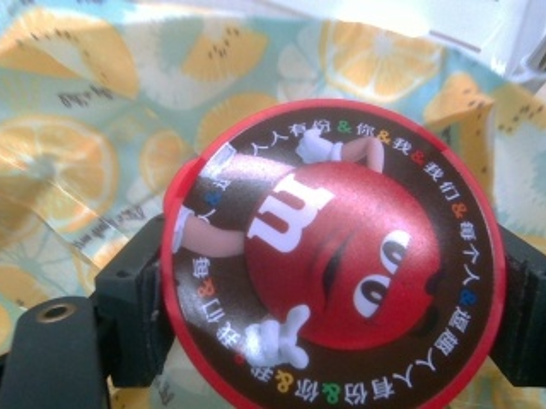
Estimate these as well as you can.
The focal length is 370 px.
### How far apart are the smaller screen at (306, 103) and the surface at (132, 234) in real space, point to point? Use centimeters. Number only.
no smaller screen visible

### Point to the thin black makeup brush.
no thin black makeup brush visible

